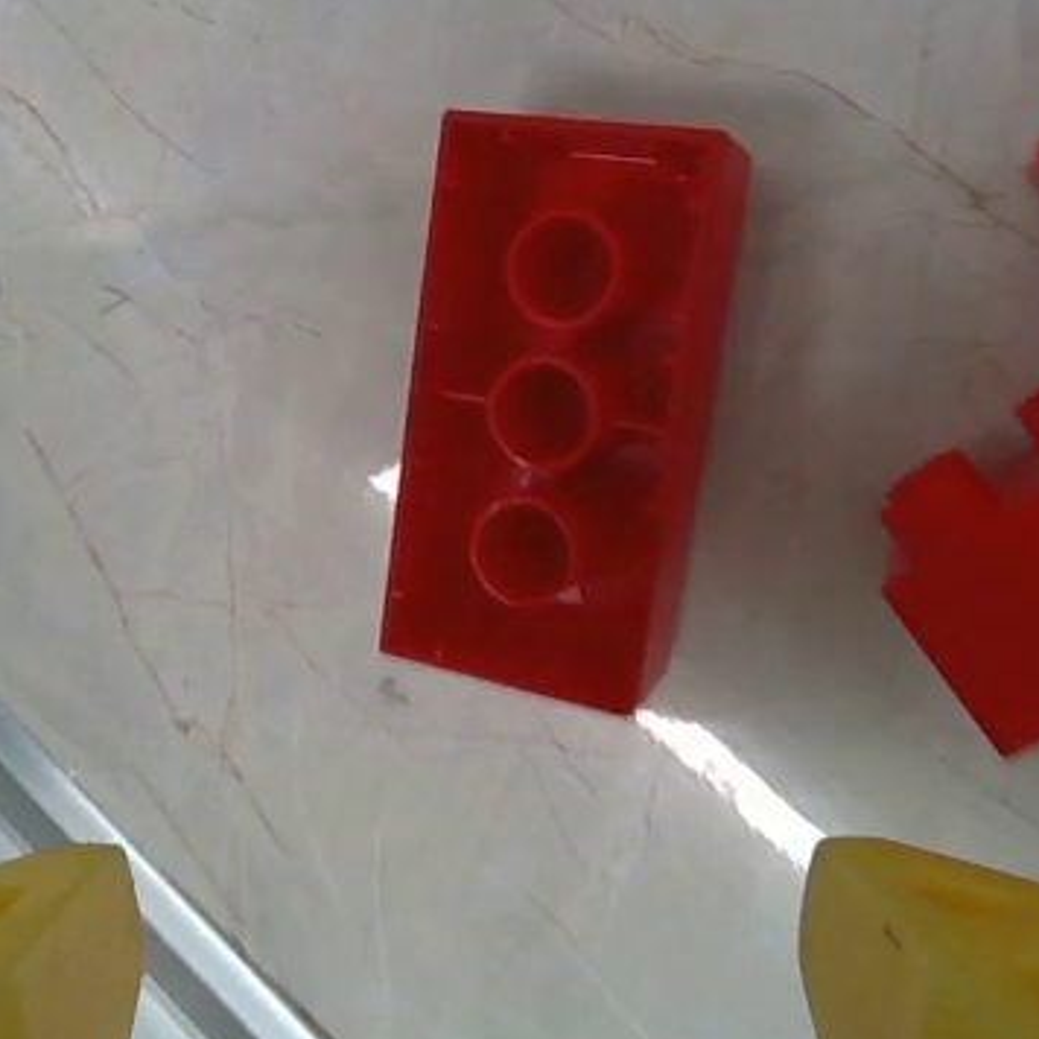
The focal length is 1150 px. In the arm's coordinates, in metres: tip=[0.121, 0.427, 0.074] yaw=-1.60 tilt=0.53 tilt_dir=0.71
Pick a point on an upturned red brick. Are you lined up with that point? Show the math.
Upturned red brick: at (564, 450)
Spot straight below the gripper: (640, 700)
Offset right in the picture: about -0.004 m
Offset up in the picture: about 0.034 m
Picture right, in the arm's axes = (cos(yaw), sin(yaw)) = (cos(-1.60), sin(-1.60)) = (-0.029, -1.000)
Picture up, in the arm's axes = (-sin(yaw), cos(yaw)) = (1.000, -0.029)
Move = offset right * picture right + offset up * picture up = -0.004 * (-0.029, -1.000) + 0.034 * (1.000, -0.029) = (0.034, 0.003) m
New position = tip + move = (0.121, 0.427) + (0.034, 0.003) = (0.155, 0.430) m
Length of the move = sqrt(0.034^2 + 0.003^2) = 0.034 m
Lined up (within 0.02 m)? 0.034 >= 0.02, so no
